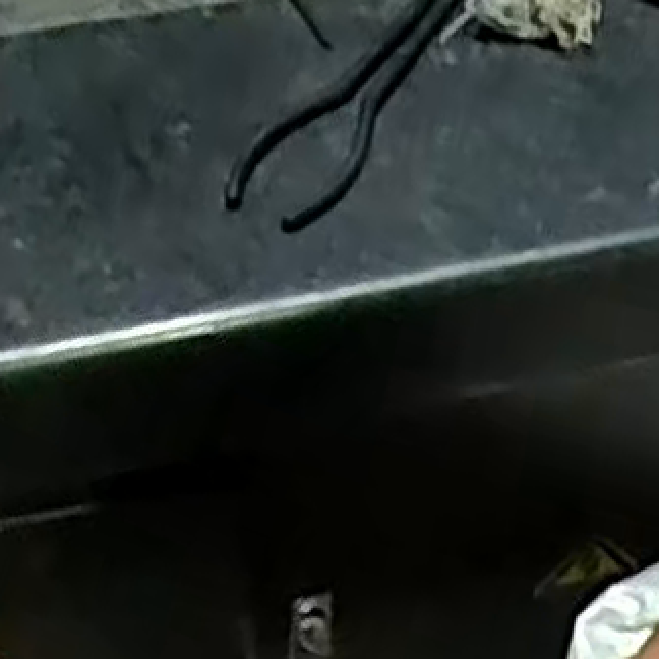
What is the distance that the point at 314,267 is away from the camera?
2.275ft

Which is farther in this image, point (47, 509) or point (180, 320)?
point (47, 509)

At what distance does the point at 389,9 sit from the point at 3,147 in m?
0.22

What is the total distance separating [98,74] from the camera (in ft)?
2.57

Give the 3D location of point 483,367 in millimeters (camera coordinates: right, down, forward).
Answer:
(77, 19, 765)

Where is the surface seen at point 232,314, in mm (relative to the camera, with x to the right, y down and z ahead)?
(-42, -7, 666)

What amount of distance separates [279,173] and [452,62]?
0.12 meters

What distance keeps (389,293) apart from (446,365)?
0.09 metres

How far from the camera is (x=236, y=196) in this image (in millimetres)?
718

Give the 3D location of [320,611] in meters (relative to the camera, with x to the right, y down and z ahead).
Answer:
(-0.006, 0.181, 0.988)

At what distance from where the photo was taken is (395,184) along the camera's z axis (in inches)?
28.42

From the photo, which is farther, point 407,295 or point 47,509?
point 47,509

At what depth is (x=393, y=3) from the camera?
81.9 cm

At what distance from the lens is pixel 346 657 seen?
1.05 meters

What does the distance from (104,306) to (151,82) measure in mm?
147

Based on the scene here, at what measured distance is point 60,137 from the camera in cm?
74.8

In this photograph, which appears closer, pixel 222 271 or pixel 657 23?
pixel 222 271

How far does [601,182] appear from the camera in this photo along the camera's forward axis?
2.384 feet

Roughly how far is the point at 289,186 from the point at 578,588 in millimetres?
451

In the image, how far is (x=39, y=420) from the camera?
0.69m

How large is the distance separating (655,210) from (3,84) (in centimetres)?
32.8
